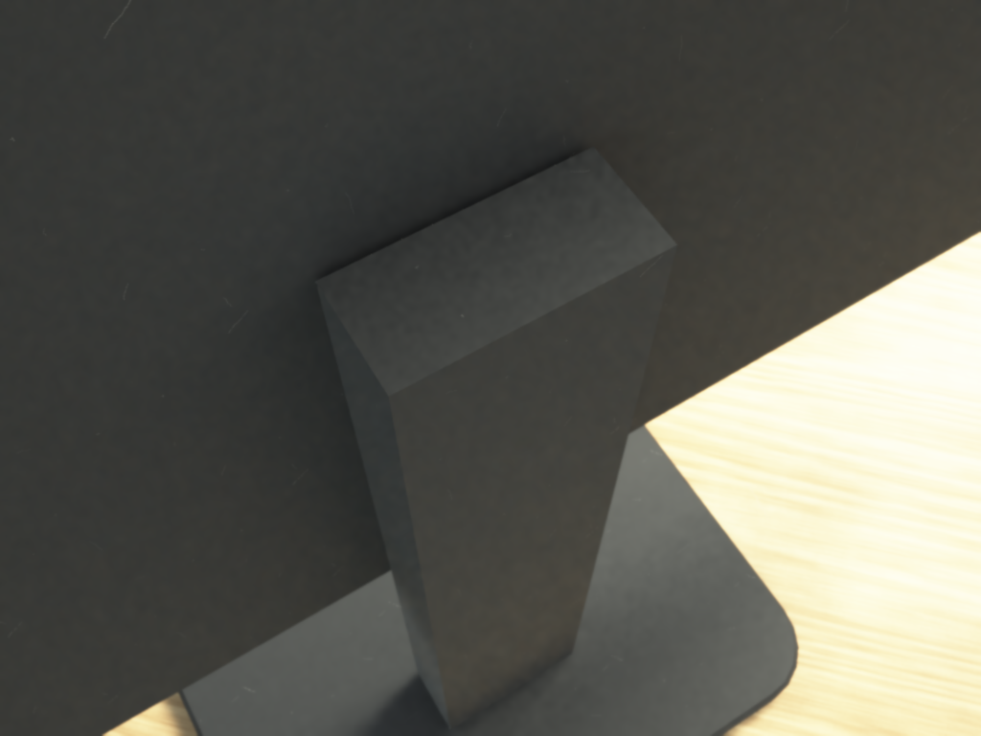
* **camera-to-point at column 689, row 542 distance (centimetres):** 43
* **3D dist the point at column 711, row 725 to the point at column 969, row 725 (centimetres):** 10
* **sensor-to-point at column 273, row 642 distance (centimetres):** 42
